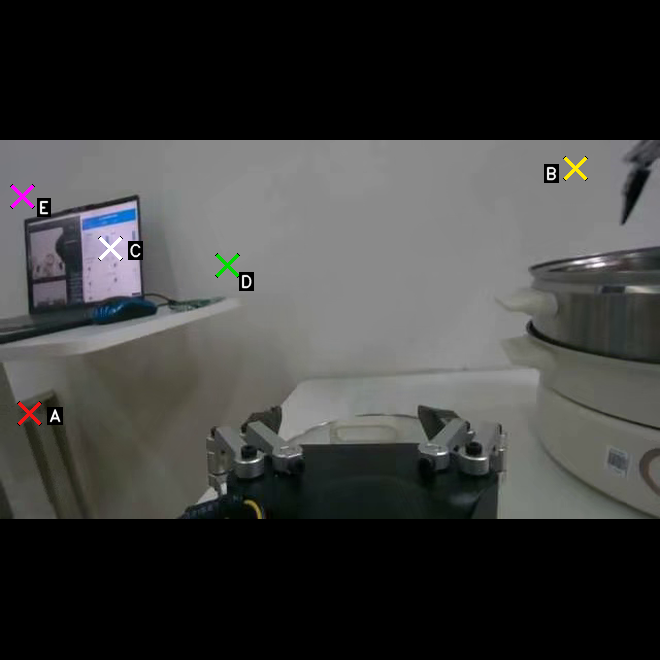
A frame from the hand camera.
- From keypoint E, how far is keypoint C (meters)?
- 0.408 metres
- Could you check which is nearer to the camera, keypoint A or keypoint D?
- keypoint D
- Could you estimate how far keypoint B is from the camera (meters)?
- 0.585 metres
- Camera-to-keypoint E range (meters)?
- 0.943 metres
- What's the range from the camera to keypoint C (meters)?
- 0.803 metres
